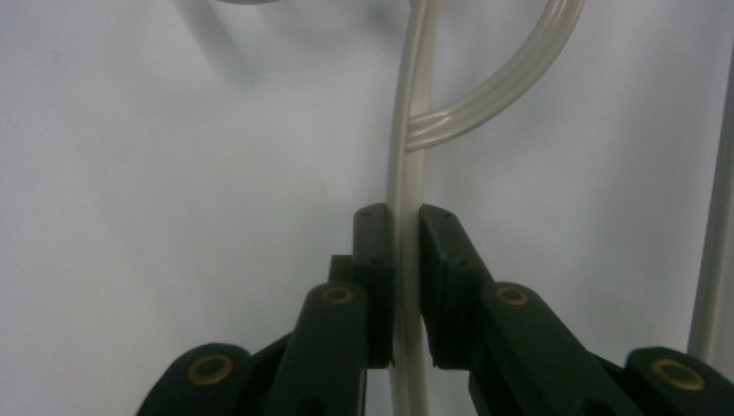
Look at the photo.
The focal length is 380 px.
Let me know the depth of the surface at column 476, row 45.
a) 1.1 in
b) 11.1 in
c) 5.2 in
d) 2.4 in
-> c)
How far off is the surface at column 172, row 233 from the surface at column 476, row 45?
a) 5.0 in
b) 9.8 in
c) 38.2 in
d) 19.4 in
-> a)
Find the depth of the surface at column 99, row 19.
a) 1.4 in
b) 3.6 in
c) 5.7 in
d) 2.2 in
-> c)
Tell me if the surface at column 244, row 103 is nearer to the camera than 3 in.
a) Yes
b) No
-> b)
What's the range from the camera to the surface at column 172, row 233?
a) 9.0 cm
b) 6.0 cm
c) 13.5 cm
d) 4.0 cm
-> c)
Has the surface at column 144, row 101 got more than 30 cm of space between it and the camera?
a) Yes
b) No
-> b)
